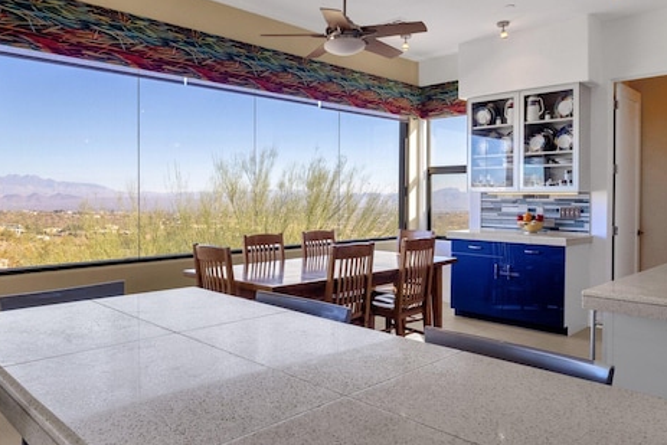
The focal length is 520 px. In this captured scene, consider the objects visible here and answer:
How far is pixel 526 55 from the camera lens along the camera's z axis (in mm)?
5073

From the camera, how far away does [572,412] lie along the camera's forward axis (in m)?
0.93

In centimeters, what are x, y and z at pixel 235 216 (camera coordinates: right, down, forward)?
(-92, -6, 485)

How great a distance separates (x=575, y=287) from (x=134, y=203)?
3.97m

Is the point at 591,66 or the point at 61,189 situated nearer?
the point at 61,189

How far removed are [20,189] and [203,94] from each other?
1.67 m

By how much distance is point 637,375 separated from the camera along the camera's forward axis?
1954 mm

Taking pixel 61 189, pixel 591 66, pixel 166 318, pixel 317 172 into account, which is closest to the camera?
pixel 166 318

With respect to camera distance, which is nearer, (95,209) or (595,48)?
(95,209)

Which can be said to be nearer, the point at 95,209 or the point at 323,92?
the point at 95,209

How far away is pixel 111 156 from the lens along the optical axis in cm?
400

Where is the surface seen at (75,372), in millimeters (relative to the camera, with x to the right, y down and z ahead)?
(-568, 329, 1147)

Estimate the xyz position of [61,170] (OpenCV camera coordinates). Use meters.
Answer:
(-2.00, -0.38, 3.76)

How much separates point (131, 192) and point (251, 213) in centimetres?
120

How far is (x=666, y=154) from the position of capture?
5.62 m

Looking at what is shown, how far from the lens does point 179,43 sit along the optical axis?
4047mm

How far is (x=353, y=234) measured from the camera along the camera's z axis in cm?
596

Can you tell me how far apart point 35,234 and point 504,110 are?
4483 millimetres

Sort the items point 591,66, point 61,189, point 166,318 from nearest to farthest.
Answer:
point 166,318 < point 61,189 < point 591,66

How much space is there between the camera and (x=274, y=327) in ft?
5.04

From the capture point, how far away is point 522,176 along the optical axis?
206 inches

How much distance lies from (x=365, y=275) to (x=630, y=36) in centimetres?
352

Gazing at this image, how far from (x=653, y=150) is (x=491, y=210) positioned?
6.08ft
